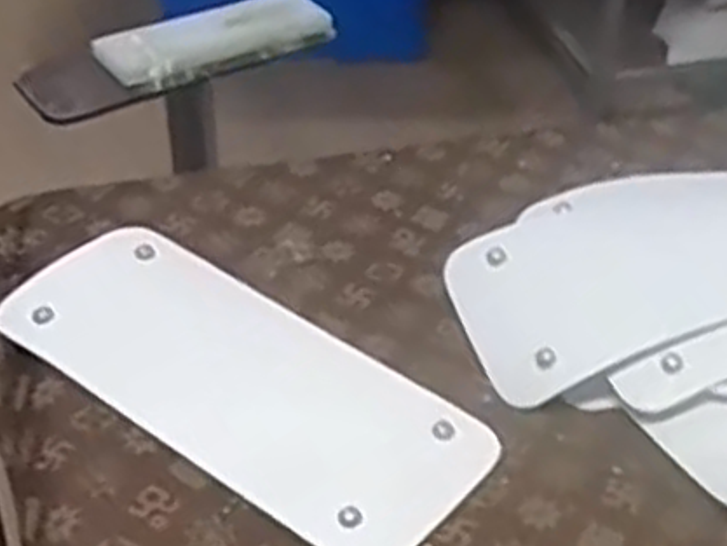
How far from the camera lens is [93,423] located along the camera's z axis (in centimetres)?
62.8

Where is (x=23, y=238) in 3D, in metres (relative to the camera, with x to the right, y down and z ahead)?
(-0.216, -0.022, 0.763)

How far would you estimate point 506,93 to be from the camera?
2.182 m

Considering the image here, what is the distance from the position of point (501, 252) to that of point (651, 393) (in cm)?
13.0

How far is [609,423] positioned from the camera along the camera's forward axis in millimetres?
637

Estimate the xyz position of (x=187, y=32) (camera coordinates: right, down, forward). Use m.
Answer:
(-0.148, -0.206, 1.016)

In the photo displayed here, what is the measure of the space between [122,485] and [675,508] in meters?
0.284

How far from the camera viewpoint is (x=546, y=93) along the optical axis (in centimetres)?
216.9

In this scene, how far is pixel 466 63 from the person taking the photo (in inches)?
86.93

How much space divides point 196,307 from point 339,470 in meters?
0.152

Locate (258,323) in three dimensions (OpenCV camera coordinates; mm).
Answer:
(-60, 30, 689)

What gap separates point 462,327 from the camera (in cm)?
67.9

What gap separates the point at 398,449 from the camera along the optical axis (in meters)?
0.611

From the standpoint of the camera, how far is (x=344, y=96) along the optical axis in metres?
2.278

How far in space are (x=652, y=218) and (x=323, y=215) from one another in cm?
21.7

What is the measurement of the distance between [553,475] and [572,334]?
0.278 feet

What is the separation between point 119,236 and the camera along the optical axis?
751 mm
